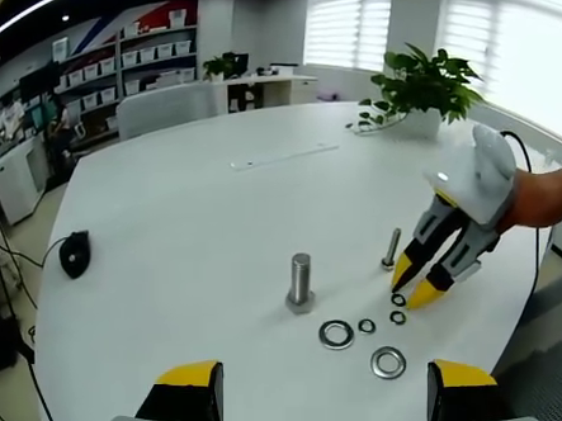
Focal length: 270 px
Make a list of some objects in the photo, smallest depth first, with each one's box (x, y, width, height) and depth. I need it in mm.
- metal washer: [370, 346, 37, 33], 252 mm
- large metal bolt: [285, 252, 30, 62], 278 mm
- small metal bolt: [381, 228, 20, 43], 342 mm
- green potted plant: [346, 43, 136, 95], 761 mm
- white storage bin: [122, 51, 16, 16], 2370 mm

